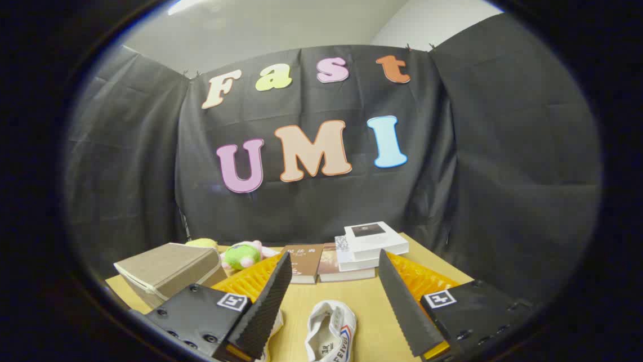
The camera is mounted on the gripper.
Tell me the distance between the camera and the spot at (339, 272). In centimetres, please. about 45.8cm
Tell me the distance between the camera and the spot at (183, 169). In centimetres, please. about 97.2cm
Tell me the distance between the camera and the spot at (265, 58). In centimetres, please. about 99.6cm
Tell me the distance between the camera and the spot at (303, 135). In centimetres, please. about 96.2cm
Tell me the distance between the camera and the spot at (322, 307). In centimetres, please. about 28.7cm
